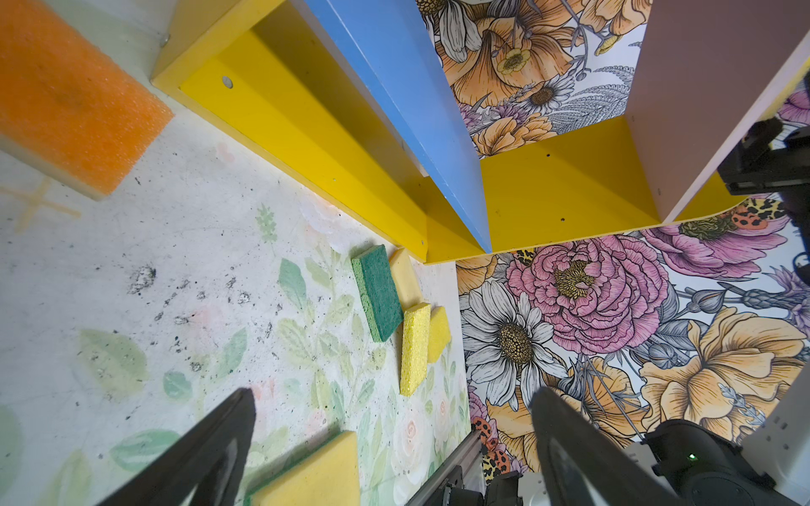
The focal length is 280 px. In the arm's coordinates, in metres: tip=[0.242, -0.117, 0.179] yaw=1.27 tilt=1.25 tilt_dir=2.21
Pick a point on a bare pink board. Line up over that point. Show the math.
Bare pink board: pixel (724, 51)
Where the gripper would land: (140, 395)
Error right in the picture: about 0.192 m
Error up in the picture: about 0.249 m
Picture right, in the arm's axes = (cos(yaw), sin(yaw)) = (cos(1.27), sin(1.27)) = (0.296, 0.955)
Picture up, in the arm's axes = (-sin(yaw), cos(yaw)) = (-0.955, 0.296)
Move = error right * picture right + error up * picture up = 0.192 * (0.296, 0.955) + 0.249 * (-0.955, 0.296) = (-0.181, 0.257) m
Target = tip + move = (0.242, -0.117) + (-0.181, 0.257) = (0.061, 0.140) m
Distance to move = sqrt((-0.181)^2 + 0.257^2) = 0.314 m
Already lined up (within 0.02 m)? 0.314 >= 0.02, so no
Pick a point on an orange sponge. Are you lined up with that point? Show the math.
Orange sponge: pixel (82, 120)
Where the gripper would land: (140, 395)
Error right in the picture: about -0.072 m
Error up in the picture: about 0.130 m
Picture right, in the arm's axes = (cos(yaw), sin(yaw)) = (cos(1.27), sin(1.27)) = (0.296, 0.955)
Picture up, in the arm's axes = (-sin(yaw), cos(yaw)) = (-0.955, 0.296)
Move = error right * picture right + error up * picture up = -0.072 * (0.296, 0.955) + 0.130 * (-0.955, 0.296) = (-0.145, -0.030) m
Target = tip + move = (0.242, -0.117) + (-0.145, -0.030) = (0.097, -0.147) m
Distance to move = sqrt((-0.145)^2 + (-0.030)^2) = 0.148 m
Lined up (within 0.02 m)? 0.148 >= 0.02, so no
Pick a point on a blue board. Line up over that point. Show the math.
Blue board: pixel (378, 34)
Where the gripper would land: (140, 395)
Error right in the picture: about 0.021 m
Error up in the picture: about 0.224 m
Picture right, in the arm's axes = (cos(yaw), sin(yaw)) = (cos(1.27), sin(1.27)) = (0.296, 0.955)
Picture up, in the arm's axes = (-sin(yaw), cos(yaw)) = (-0.955, 0.296)
Move = error right * picture right + error up * picture up = 0.021 * (0.296, 0.955) + 0.224 * (-0.955, 0.296) = (-0.208, 0.086) m
Target = tip + move = (0.242, -0.117) + (-0.208, 0.086) = (0.034, -0.031) m
Distance to move = sqrt((-0.208)^2 + 0.086^2) = 0.225 m
Already lined up (within 0.02 m)? 0.225 >= 0.02, so no
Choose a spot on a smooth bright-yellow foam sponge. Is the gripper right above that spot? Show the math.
Smooth bright-yellow foam sponge: pixel (417, 315)
Where the gripper would land: (140, 395)
Error right in the picture: about 0.318 m
Error up in the picture: about 0.090 m
Picture right, in the arm's axes = (cos(yaw), sin(yaw)) = (cos(1.27), sin(1.27)) = (0.296, 0.955)
Picture up, in the arm's axes = (-sin(yaw), cos(yaw)) = (-0.955, 0.296)
Move = error right * picture right + error up * picture up = 0.318 * (0.296, 0.955) + 0.090 * (-0.955, 0.296) = (0.008, 0.330) m
Target = tip + move = (0.242, -0.117) + (0.008, 0.330) = (0.250, 0.213) m
Distance to move = sqrt(0.008^2 + 0.330^2) = 0.330 m
Lined up (within 0.02 m)? 0.330 >= 0.02, so no
